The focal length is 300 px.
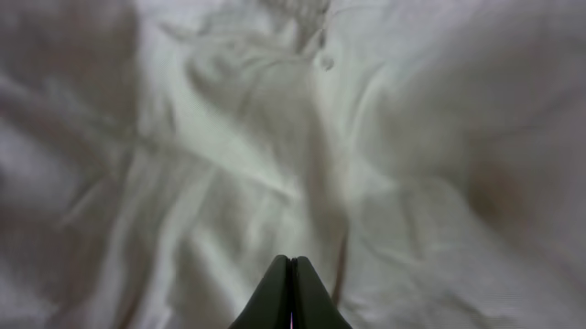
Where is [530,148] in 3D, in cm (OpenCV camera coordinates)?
(8.9, -0.6, 10.9)

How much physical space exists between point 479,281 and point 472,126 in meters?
0.067

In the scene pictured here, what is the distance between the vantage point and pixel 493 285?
0.123 meters

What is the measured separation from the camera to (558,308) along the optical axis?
0.112m

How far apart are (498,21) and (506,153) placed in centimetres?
4.9

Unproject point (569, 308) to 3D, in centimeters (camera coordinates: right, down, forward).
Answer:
(10.4, 5.4, 11.0)

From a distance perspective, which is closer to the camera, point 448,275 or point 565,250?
point 565,250

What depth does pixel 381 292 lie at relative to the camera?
141 millimetres

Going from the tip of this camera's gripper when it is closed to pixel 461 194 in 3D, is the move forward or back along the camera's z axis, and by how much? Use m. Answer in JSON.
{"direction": "forward", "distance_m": 0.029}

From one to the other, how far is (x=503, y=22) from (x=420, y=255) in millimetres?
99

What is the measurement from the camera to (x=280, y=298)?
0.065 m

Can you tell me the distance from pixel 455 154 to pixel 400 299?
72 millimetres

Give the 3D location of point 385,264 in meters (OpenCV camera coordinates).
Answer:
(0.045, 0.048, 0.140)

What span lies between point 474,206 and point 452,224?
0.039 ft

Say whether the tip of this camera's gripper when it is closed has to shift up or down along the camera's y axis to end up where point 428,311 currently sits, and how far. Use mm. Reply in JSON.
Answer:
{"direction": "down", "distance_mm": 34}

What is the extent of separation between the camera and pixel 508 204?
0.116 metres

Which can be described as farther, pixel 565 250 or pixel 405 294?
pixel 405 294

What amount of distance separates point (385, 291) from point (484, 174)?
70 millimetres

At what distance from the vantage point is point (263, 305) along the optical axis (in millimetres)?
62

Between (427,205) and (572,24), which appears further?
(427,205)

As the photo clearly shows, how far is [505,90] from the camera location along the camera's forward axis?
0.111 meters

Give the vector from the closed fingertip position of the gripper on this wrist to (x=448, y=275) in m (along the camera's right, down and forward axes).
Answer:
(0.071, 0.015, 0.037)

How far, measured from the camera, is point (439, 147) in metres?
0.125

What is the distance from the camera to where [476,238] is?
12.4 centimetres

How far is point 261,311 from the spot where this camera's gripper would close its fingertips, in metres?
0.036
